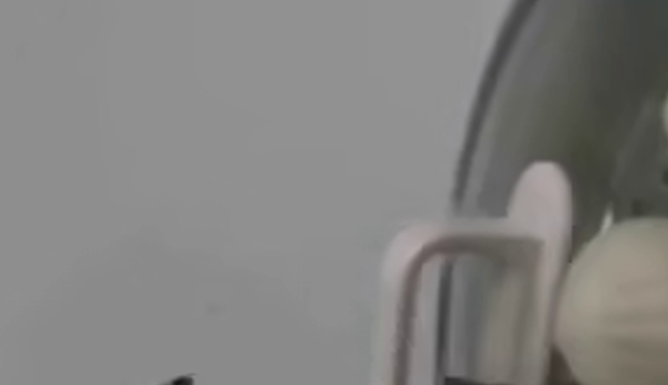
Has the spot at pixel column 448, row 73 got more than 90 cm of space between it and the camera? Return JSON.
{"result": false}

Has the spot at pixel column 570, row 271 got more than 50 cm of space between it and the camera? Return JSON.
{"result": false}

Has the spot at pixel column 223, row 45 got more than 89 cm of space between it and the camera? Return JSON.
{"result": false}

Has the spot at pixel column 10, row 304 got more than 30 cm of space between it and the camera? Return JSON.
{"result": true}

Has the spot at pixel column 113, row 245 got more than 100 cm of space between it and the camera? Return JSON.
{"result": false}

Has the spot at pixel column 641, row 343 got more than 13 cm of space between it and the camera? Return JSON.
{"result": true}

Tell me the distance between the camera and the spot at pixel column 219, row 130. Use cm. Return JSON.
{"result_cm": 51.9}

Report the point-to-point distance between the spot at pixel column 113, row 245 and the spot at pixel column 448, row 73. Use cm. Return JSON.
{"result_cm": 25.8}

